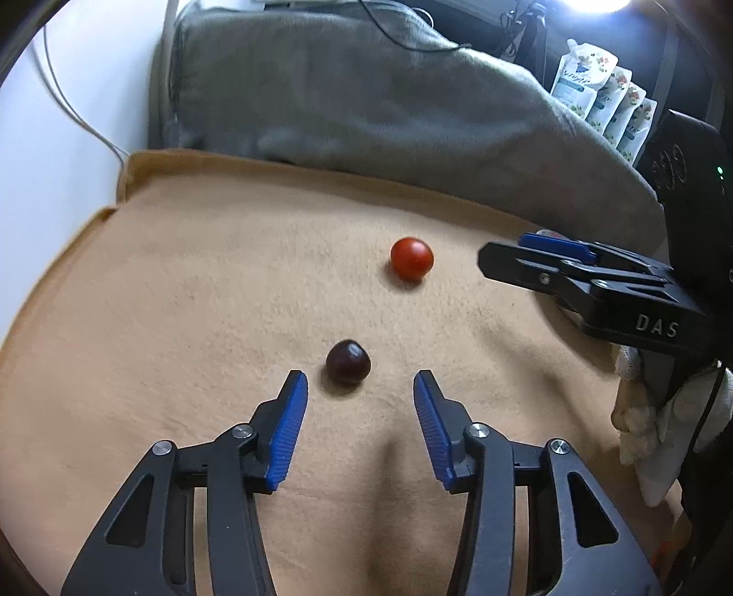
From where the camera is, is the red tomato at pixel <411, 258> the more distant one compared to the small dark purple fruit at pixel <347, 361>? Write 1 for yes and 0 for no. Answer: 1
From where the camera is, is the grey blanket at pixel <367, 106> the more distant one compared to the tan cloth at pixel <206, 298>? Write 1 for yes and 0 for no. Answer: 1
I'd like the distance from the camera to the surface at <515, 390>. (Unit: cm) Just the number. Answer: 16.5
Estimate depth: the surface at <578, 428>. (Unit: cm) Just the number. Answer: 15.0
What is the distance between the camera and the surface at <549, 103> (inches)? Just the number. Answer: 7.8
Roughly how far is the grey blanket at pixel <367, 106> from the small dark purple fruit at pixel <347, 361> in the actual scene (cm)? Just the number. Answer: 22.6
